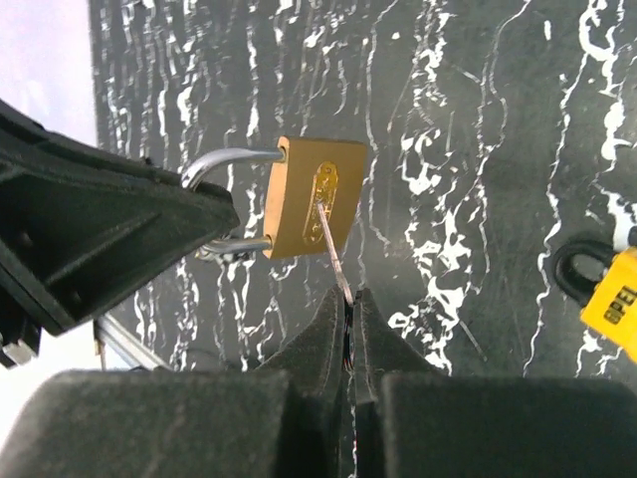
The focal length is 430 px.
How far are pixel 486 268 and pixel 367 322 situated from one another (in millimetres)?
188

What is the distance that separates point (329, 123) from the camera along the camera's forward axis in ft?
1.142

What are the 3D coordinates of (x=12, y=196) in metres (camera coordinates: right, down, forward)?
(-0.106, -0.015, 0.159)

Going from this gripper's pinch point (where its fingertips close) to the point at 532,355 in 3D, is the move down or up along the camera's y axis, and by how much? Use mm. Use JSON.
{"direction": "down", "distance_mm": 53}

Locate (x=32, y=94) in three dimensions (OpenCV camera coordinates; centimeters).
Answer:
(-40.5, -20.6, 64.7)

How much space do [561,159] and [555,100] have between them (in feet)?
0.109

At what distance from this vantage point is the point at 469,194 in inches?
10.69

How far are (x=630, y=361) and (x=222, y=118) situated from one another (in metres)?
0.399

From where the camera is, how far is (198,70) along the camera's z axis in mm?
466

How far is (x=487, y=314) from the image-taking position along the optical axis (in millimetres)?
274

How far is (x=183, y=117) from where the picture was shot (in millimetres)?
500

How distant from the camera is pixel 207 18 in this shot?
44.4cm

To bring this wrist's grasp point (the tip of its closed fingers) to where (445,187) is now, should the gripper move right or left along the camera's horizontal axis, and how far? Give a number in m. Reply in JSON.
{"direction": "right", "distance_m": 0.080}

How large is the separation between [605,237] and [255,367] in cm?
36.4

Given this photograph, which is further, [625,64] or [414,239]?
[414,239]

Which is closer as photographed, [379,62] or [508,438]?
[508,438]

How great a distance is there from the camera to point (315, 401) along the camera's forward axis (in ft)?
0.142

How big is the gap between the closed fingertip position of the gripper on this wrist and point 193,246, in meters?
0.082

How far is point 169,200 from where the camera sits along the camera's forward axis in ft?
0.612

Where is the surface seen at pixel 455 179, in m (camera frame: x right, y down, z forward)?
(0.090, -0.039, 0.277)

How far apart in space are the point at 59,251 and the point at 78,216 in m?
0.016

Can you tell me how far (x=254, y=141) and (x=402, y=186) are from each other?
0.567ft

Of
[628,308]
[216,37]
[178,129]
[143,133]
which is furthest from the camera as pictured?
[143,133]

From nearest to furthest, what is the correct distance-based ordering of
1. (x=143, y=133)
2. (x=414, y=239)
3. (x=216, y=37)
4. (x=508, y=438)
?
1. (x=508, y=438)
2. (x=414, y=239)
3. (x=216, y=37)
4. (x=143, y=133)

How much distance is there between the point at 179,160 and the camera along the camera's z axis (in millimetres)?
521

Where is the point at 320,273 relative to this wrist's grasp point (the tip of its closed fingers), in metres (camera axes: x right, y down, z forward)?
(-0.002, 0.011, 0.229)

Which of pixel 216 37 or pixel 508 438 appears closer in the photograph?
pixel 508 438
